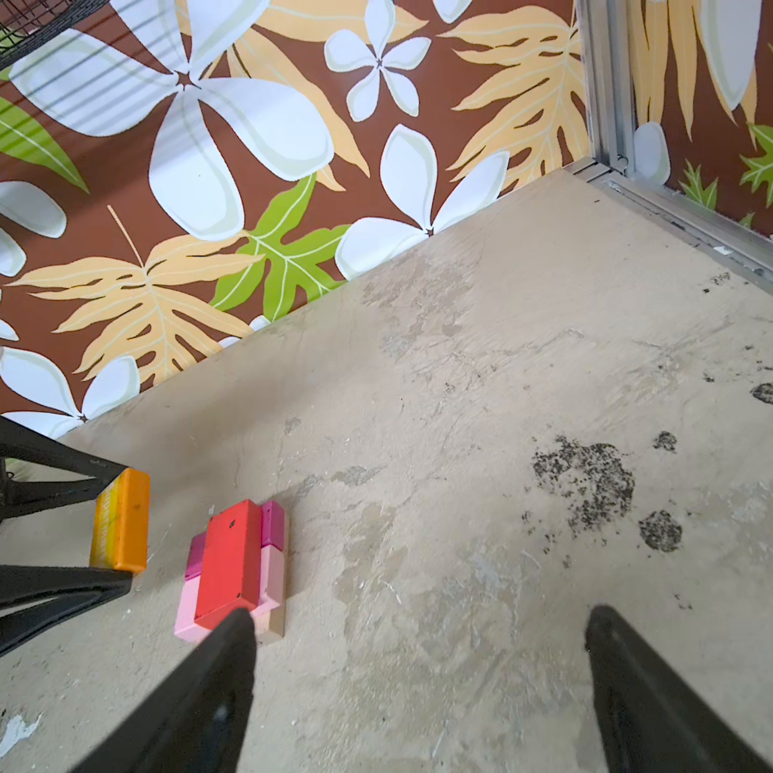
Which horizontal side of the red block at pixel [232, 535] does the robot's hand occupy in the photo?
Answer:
right
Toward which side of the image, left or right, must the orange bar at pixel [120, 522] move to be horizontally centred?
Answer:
right
